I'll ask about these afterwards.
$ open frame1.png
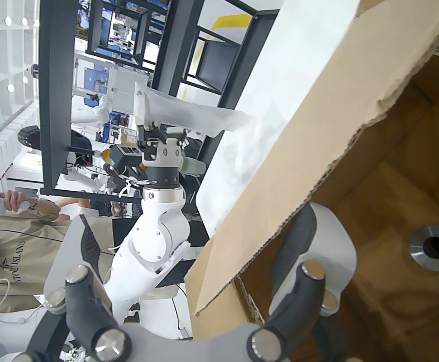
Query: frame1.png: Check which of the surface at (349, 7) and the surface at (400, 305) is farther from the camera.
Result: surface at (349, 7)
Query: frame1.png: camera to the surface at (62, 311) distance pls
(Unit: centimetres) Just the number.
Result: 6.8
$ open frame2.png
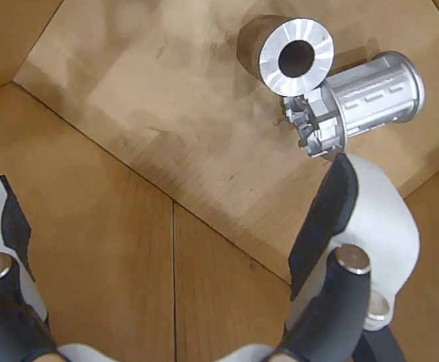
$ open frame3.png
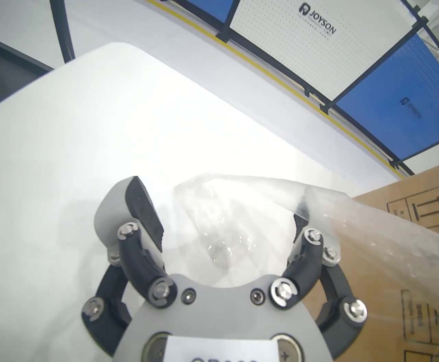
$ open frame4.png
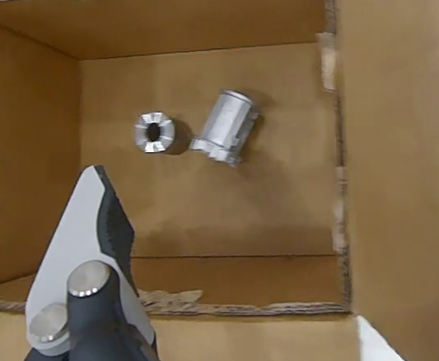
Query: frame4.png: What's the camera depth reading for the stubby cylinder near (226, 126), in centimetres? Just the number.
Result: 37.2
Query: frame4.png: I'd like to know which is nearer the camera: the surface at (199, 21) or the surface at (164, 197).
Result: surface at (199, 21)
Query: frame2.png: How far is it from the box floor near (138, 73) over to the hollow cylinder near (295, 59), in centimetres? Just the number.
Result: 10.4
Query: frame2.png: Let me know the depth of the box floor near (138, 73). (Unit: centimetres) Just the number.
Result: 21.2
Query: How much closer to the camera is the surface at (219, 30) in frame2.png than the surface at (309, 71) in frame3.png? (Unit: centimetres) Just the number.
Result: 154.8
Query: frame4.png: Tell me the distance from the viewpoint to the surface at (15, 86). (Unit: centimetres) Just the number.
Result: 40.4
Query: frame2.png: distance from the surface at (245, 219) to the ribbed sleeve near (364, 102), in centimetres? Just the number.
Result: 13.6
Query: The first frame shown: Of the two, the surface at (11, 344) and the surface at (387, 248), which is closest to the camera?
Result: surface at (387, 248)
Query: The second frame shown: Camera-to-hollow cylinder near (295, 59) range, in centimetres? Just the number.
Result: 19.1
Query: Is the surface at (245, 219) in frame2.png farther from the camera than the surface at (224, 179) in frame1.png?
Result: nope
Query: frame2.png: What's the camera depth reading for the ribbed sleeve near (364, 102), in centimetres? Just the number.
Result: 20.5
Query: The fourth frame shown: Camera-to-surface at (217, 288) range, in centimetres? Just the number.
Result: 32.8
